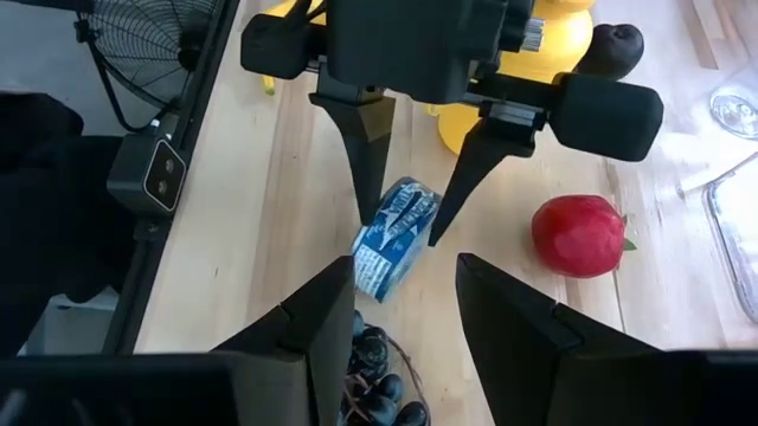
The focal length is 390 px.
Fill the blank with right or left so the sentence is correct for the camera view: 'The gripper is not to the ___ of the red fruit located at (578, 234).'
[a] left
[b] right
b
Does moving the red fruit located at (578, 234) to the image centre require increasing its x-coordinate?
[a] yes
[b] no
b
